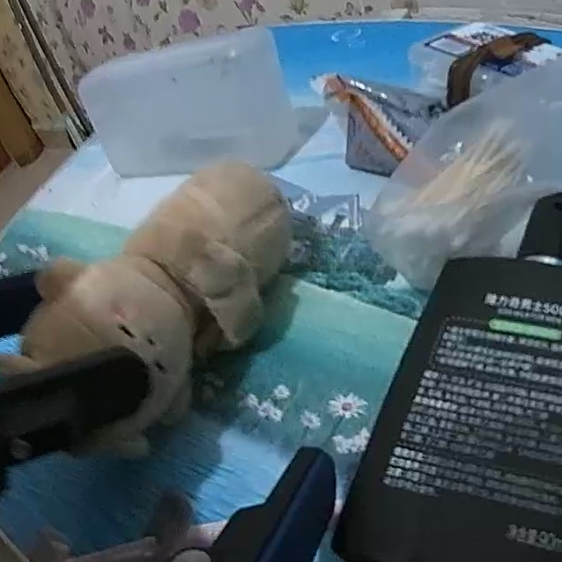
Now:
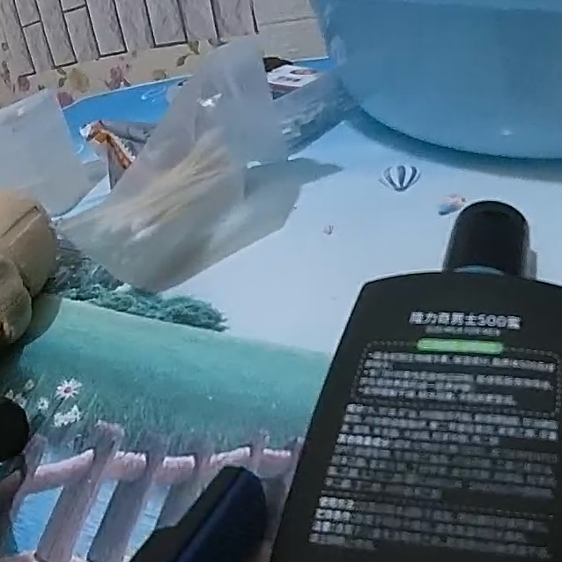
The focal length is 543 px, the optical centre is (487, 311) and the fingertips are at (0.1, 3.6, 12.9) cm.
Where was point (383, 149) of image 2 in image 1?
out of view
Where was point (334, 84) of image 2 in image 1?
out of view
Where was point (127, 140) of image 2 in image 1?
[382, 107]
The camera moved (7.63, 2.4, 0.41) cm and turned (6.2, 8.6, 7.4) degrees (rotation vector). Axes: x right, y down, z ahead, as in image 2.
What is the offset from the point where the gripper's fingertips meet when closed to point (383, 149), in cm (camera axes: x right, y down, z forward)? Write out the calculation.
Match in image 1: out of view, so can't triangulate
Depth by eye ≈ 21.9 cm
Right of the camera ≈ -4.4 cm
Down from the camera ≈ -6.8 cm
Offset = (right, down, depth) - fingertips = (-4.4, -6.8, 21.9) - (0.1, 3.6, 12.9) = (-4.5, -10.4, 9.0) cm
Is that point where the fingertips would close? no
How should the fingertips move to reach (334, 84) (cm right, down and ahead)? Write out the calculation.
Match in image 1: out of view, so can't triangulate
Depth by eye ≈ 22.9 cm
Right of the camera ≈ -7.1 cm
Down from the camera ≈ -10.5 cm
Offset = (right, down, depth) - fingertips = (-7.1, -10.5, 22.9) - (0.1, 3.6, 12.9) = (-7.2, -14.1, 10.0) cm
Is that point where the fingertips would close? no
